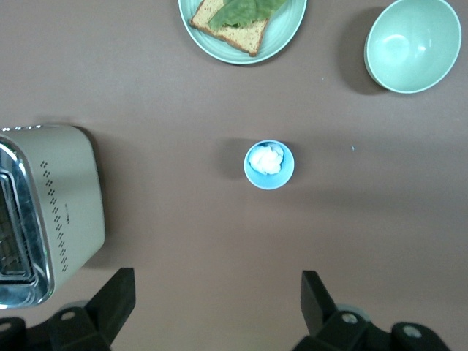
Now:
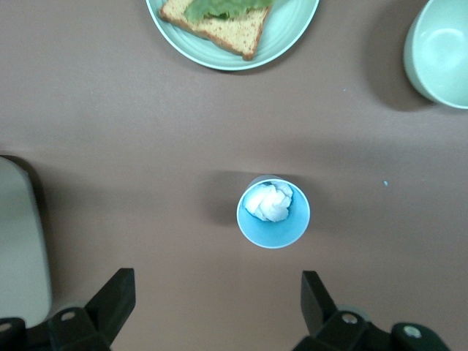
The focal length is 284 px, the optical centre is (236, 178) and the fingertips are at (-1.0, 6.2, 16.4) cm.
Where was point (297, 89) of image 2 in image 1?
[288, 78]
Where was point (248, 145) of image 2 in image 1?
[251, 119]
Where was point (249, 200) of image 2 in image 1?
[252, 156]
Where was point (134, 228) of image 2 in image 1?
[167, 181]
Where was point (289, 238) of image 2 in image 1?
[279, 182]
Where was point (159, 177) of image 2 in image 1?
[186, 142]
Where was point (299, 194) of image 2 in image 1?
[288, 153]
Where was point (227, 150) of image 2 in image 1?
[236, 122]
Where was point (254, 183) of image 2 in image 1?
[256, 144]
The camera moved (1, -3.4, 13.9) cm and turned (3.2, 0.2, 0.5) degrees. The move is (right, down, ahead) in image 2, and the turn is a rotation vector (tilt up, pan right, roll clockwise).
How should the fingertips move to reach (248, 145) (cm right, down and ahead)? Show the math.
In image 1: (251, 119)
Lens distortion: small
Without the rotation = (251, 119) rotated by (-3.2, -0.2, -0.5) degrees = (249, 135)
Parallax in y = 135 - 145 = -10 px
Pixels from centre = 135 - 178 = -43 px
Depth = (focal length * move down - pixels from centre * move ahead) / parallax = (284 * (-3.4) - (-43) * 13.9) / (-10) = (-965.6 - (-597.7)) / (-10) = -367.9 / (-10) = 36.8 cm
Right of the camera = (x - centre x) * depth / focal length = (248 - 236) * 36.8 / 284 = 1.6 cm
Down from the camera = (y - centre y) * depth / focal length = (145 - 178) * 36.8 / 284 = -4.3 cm
Offset = (right, down, depth) - fingertips = (1.6, -4.3, 36.8) - (-1.0, 6.2, 16.4) = (2.6, -10.5, 20.4) cm
Would closing now pinch that exact spot? no
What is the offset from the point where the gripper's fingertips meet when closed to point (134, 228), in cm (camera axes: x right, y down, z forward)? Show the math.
In image 1: (167, 181)
Lens distortion: small
Without the rotation = (167, 181) rotated by (-3.2, -0.2, -0.5) degrees = (166, 198)
Parallax in x = 166 - 134 = 32 px
Pixels from centre = 166 - 236 = -70 px
Depth = (focal length * move right - pixels from centre * move ahead) / parallax = (284 * 1 - (-70) * 13.9) / 32 = (284 - (-973)) / 32 = 1257 / 32 = 39.3 cm
Right of the camera = (x - centre x) * depth / focal length = (134 - 236) * 39.3 / 284 = -14.1 cm
Down from the camera = (y - centre y) * depth / focal length = (228 - 178) * 39.3 / 284 = 6.9 cm
Offset = (right, down, depth) - fingertips = (-14.1, 6.9, 39.3) - (-1.0, 6.2, 16.4) = (-13.1, 0.7, 22.9) cm
Would closing now pinch that exact spot? no
